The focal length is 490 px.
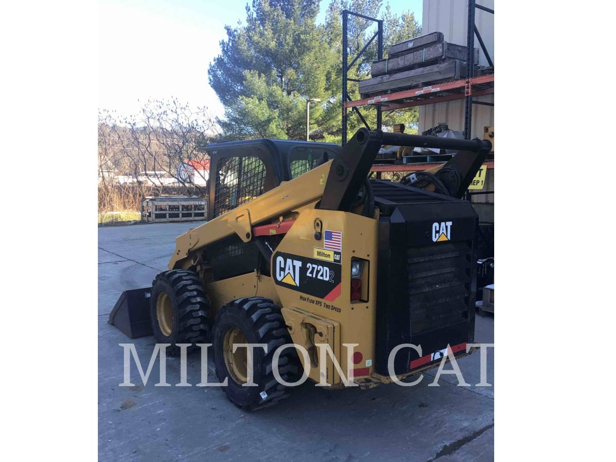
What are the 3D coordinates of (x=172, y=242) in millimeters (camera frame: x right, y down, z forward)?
(-3249, 275, 11714)

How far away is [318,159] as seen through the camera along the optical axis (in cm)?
395

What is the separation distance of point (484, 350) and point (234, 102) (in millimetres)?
17866

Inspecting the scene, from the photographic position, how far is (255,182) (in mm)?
4239

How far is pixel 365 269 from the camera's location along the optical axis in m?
3.04

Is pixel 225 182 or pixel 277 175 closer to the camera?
pixel 277 175

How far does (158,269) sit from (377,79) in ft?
16.9

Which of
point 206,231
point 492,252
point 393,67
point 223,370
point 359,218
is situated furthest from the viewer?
point 393,67

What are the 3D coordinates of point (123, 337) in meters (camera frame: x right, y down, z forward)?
(-1.91, 1.11, 5.05)

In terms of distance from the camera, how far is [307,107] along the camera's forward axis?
1925cm

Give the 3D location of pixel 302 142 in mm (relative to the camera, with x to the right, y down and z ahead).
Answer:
(-48, -788, 4360)

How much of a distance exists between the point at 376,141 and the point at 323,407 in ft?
6.53

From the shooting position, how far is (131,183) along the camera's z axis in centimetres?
1894

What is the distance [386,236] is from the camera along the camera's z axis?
2972 millimetres

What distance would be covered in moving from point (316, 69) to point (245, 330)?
717 inches

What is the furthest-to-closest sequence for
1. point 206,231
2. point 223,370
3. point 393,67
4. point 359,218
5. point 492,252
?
point 393,67, point 492,252, point 206,231, point 223,370, point 359,218

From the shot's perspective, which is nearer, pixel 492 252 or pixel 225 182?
pixel 225 182

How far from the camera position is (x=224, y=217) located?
4225 millimetres

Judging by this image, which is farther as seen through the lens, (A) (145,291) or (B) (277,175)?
(A) (145,291)

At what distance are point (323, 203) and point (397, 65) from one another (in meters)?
6.00

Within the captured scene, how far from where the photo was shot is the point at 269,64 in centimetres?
2109

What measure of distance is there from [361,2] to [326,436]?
79.8 ft

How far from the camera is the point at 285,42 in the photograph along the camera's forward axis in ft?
67.5
